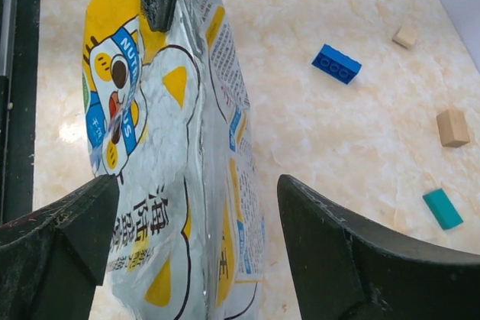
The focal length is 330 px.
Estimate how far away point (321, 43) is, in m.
0.535
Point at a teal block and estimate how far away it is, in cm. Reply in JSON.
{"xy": [440, 205], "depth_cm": 43.7}
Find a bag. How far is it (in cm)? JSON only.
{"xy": [166, 98], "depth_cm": 15.9}
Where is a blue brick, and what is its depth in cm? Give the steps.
Position in the image: (335, 63)
Edge pixels: (319, 54), (355, 75)
Span in the image = √((355 − 319)² + (75 − 54)²) = 42 px
Physical span ≈ 6.2 cm
Depth = focal length × physical span ÷ span in the image = 330 × 6.2 ÷ 42 = 48.7 cm
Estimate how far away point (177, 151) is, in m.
0.147
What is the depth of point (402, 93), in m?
0.516
